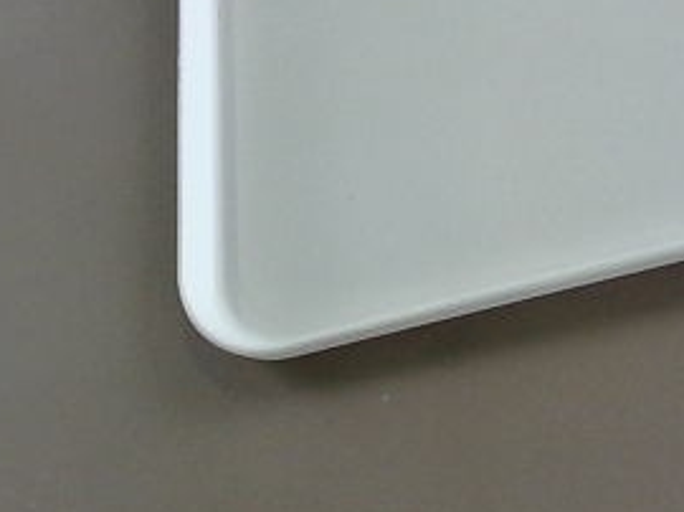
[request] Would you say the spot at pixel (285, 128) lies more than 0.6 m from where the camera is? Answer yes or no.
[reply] no
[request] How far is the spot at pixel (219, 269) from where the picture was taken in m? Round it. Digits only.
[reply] 0.37
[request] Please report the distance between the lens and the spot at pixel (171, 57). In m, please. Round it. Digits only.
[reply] 0.42
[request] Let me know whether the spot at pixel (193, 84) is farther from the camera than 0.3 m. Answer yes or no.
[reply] yes
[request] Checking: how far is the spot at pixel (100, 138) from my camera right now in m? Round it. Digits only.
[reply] 0.42
